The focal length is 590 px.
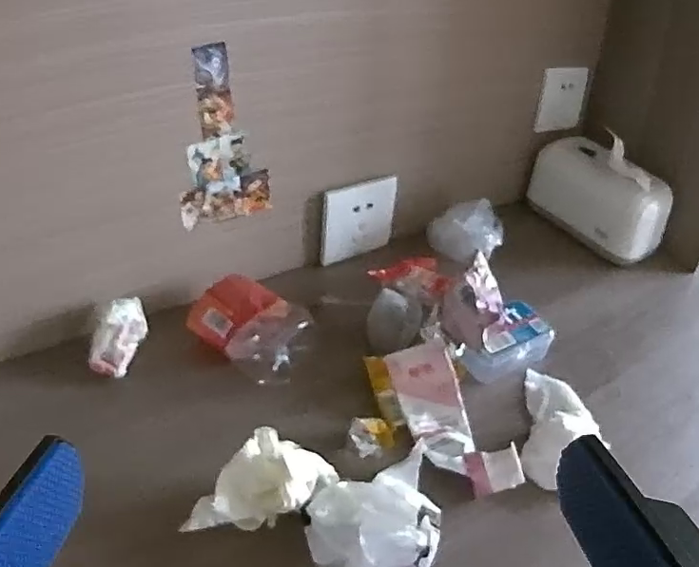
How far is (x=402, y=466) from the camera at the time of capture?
381mm

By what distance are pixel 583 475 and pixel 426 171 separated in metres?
0.545

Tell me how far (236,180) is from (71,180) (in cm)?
14.4

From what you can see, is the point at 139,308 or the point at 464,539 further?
the point at 139,308

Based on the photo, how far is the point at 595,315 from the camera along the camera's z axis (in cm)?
57.5

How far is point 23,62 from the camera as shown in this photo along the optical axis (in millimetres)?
339

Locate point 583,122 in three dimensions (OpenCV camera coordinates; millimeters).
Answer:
(318, -215, 730)

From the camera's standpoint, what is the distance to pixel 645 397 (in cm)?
48.5

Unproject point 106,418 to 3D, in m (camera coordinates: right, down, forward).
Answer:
(-0.191, 0.107, 0.427)

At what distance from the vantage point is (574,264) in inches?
25.38

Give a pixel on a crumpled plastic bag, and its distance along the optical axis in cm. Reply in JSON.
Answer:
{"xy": [376, 535], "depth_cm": 31.4}

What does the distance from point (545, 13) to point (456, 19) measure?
137mm

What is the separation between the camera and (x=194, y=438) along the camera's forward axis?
0.422 meters

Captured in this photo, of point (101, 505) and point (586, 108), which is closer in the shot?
point (101, 505)

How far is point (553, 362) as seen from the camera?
51.7 cm

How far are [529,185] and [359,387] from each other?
15.38 inches

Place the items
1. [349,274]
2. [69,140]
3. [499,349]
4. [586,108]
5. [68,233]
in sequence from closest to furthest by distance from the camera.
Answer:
[69,140]
[68,233]
[499,349]
[349,274]
[586,108]

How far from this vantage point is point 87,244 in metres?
0.451
